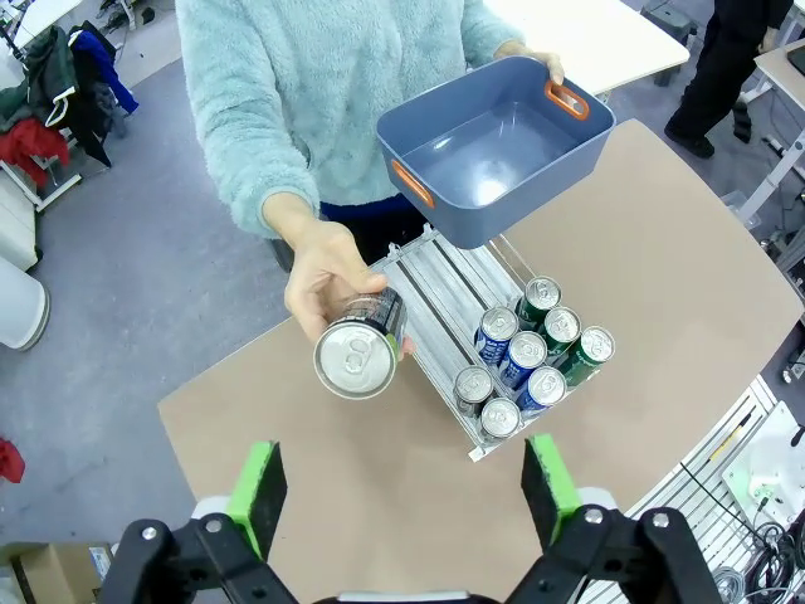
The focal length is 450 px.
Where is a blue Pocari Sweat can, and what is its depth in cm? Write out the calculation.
Location: (498, 327)
Endpoints: (480, 327), (508, 341)
Size in pixels = sqrt((508 - 480)**2 + (341 - 327)**2) = 31 px
Real size ~ 4.2 cm
Distance from the camera = focal length * real size / size in pixels = 450 * 4.2 / 31 = 61.0 cm
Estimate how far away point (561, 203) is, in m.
0.82
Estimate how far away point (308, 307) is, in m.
0.37
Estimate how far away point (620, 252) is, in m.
0.78
